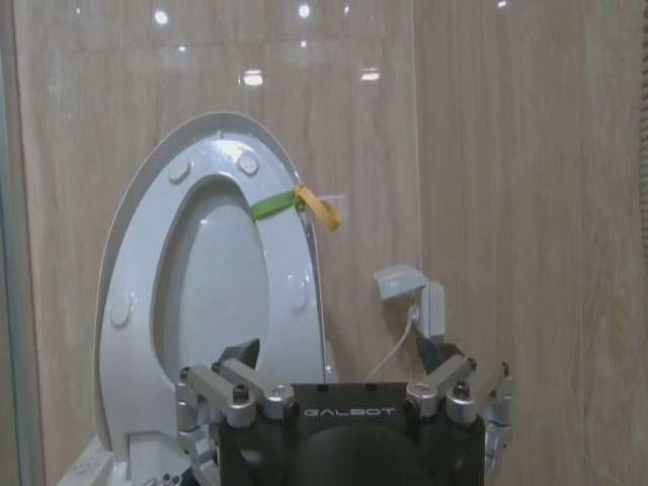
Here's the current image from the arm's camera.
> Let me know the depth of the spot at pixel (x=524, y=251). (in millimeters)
464 millimeters
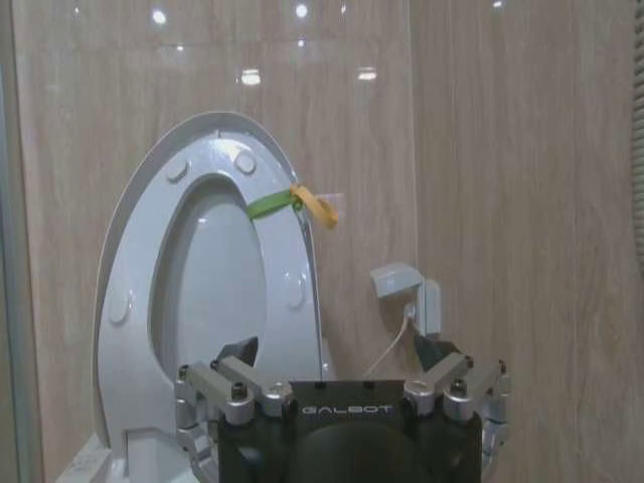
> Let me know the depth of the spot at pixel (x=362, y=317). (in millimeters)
899 millimeters
